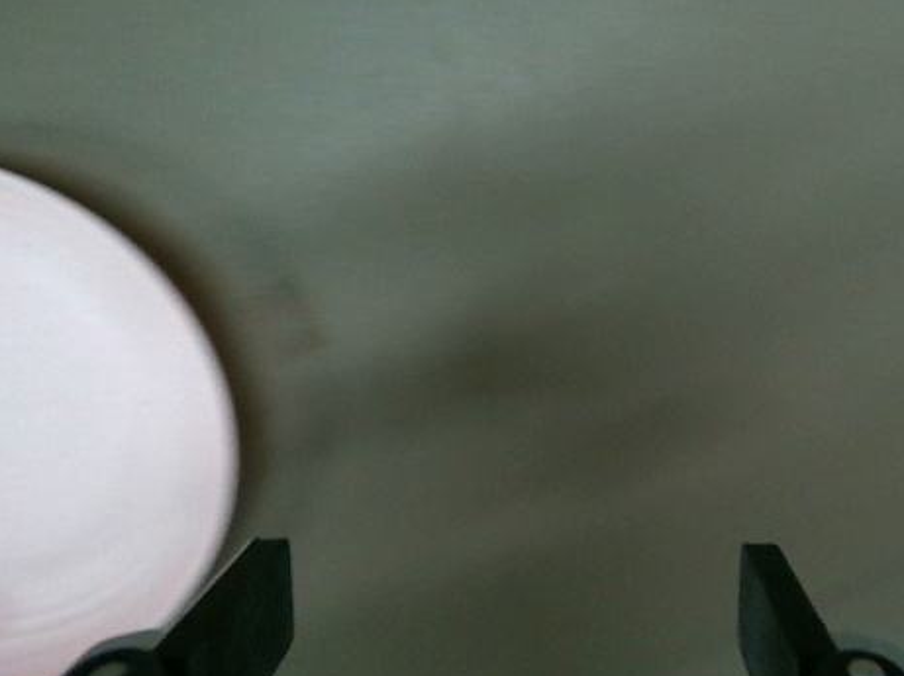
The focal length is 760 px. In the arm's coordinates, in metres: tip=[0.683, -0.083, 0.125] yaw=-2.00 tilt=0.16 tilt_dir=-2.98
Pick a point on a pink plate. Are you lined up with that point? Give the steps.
Pink plate: at (51, 420)
Spot straight below the gripper: (508, 360)
Gap right in the image ≈ -0.164 m
Gap up in the image ≈ -0.010 m
Image right, in the arm's axes = (cos(yaw), sin(yaw)) = (cos(-2.00), sin(-2.00)) = (-0.416, -0.909)
Image up, in the arm's axes = (-sin(yaw), cos(yaw)) = (0.909, -0.416)
Move = gap right × image right + gap up × image up = -0.164 × (-0.416, -0.909) + (-0.010) × (0.909, -0.416) = (0.059, 0.153) m
New position = tip + move = (0.683, -0.083) + (0.059, 0.153) = (0.742, 0.070) m
Length of the move = √(0.059² + 0.153²) = 0.164 m
Lined up (within 0.02 m)? 0.164 ≥ 0.02, so no
